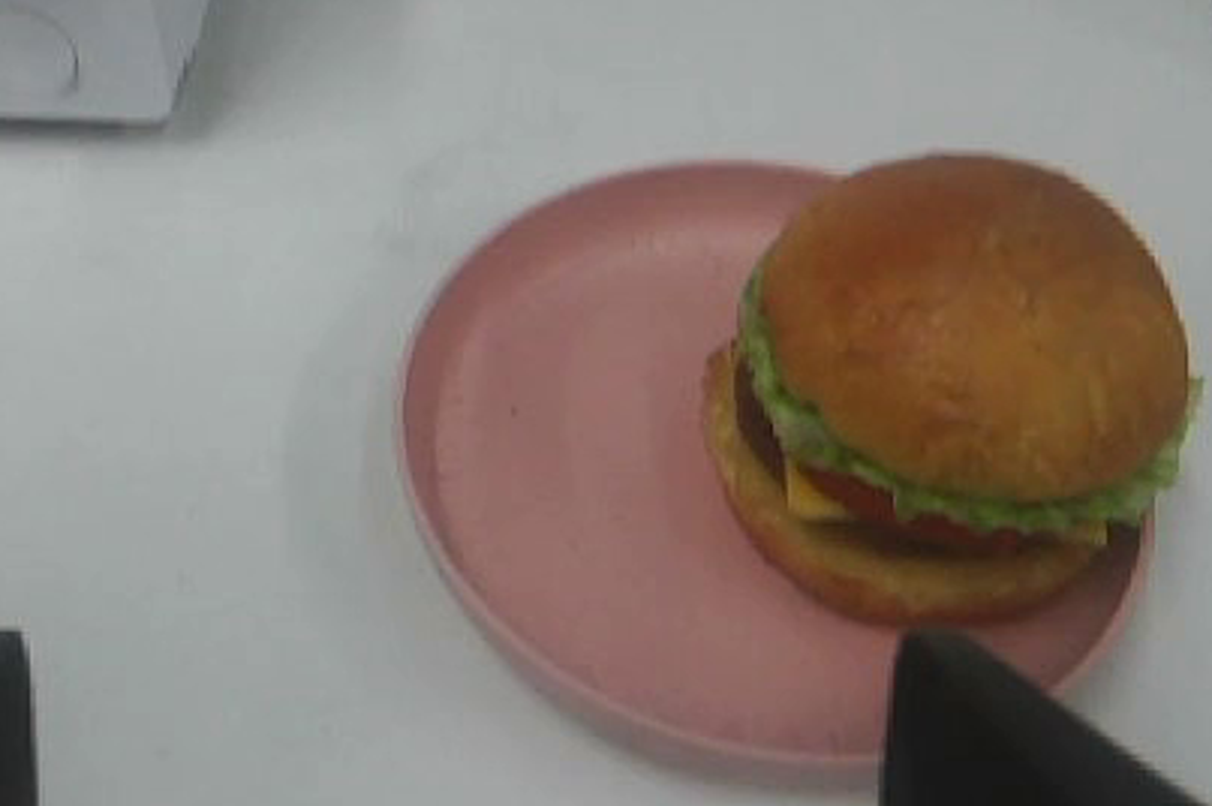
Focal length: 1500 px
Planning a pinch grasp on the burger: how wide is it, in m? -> 0.125
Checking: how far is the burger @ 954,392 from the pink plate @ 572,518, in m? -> 0.122
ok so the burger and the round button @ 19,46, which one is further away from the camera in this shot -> round button
